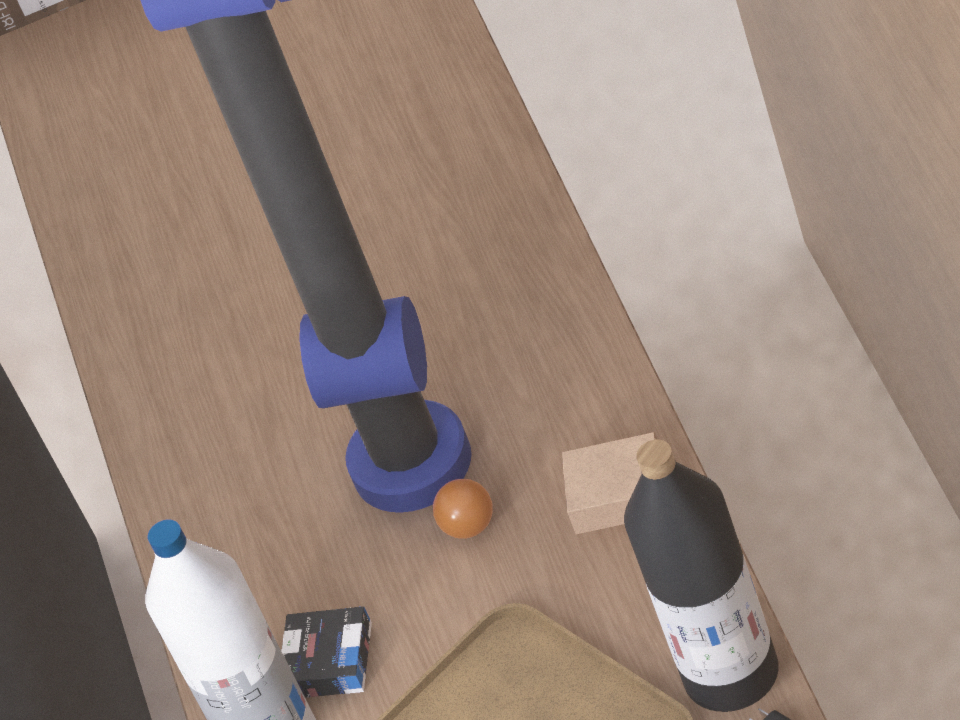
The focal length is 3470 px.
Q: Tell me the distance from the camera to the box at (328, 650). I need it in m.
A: 3.22
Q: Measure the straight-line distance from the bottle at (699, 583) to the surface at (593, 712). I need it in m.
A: 0.23
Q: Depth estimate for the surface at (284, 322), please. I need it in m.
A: 3.56
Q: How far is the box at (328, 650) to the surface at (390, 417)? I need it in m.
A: 0.23
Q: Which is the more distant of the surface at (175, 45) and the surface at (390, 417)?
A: surface at (175, 45)
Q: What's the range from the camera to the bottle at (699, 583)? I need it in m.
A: 2.96
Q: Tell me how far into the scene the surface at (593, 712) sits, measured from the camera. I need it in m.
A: 3.13
